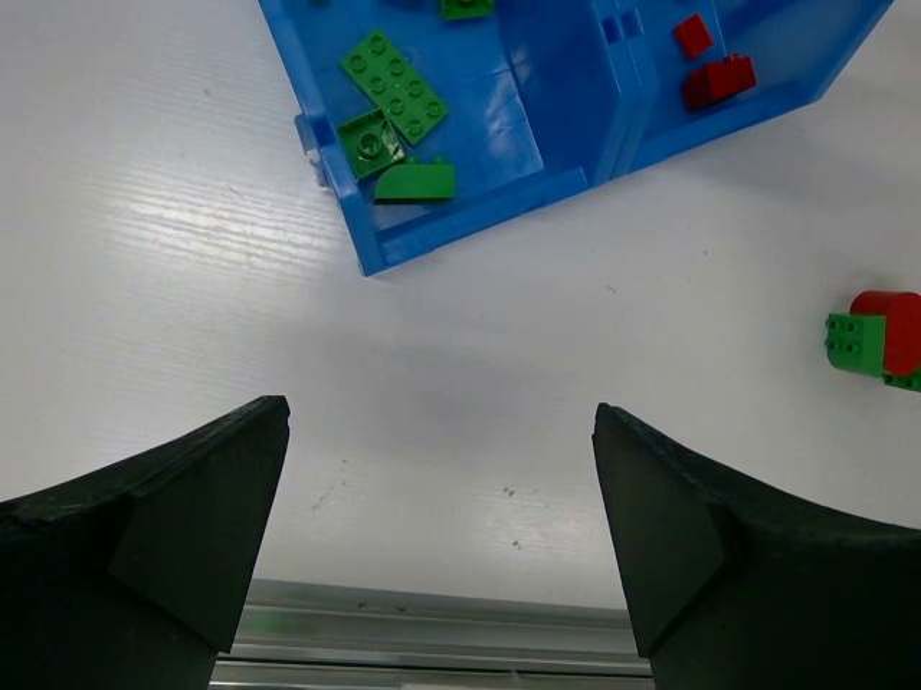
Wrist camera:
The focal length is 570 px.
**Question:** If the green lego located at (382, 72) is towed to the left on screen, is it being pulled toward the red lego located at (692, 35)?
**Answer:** no

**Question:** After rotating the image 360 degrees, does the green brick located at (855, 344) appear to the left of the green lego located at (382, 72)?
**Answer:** no

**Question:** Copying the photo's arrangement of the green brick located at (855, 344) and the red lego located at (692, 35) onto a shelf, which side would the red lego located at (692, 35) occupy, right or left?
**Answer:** left

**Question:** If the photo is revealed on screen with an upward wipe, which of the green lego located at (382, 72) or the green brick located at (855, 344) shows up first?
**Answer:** the green brick

